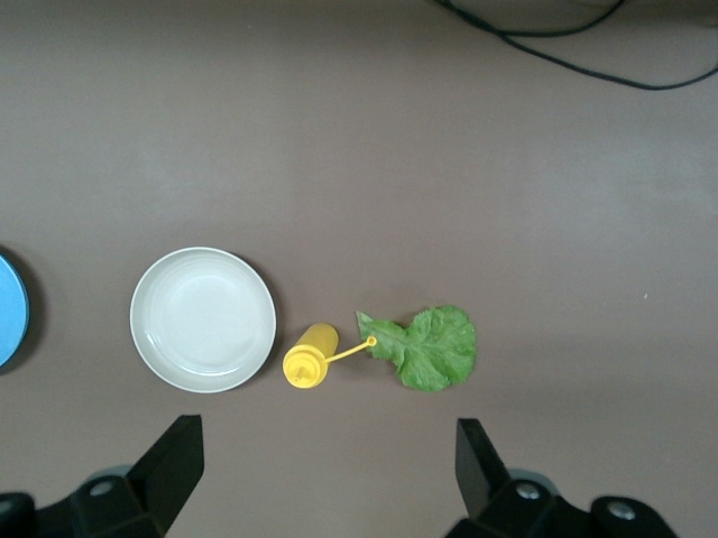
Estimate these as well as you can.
The cream-white plate at (x=203, y=318), as compared with the blue plate at (x=14, y=296), is found further to the right in the image.
The leaf at (x=432, y=352), as compared with the cream-white plate at (x=203, y=318), is found further to the right in the image.
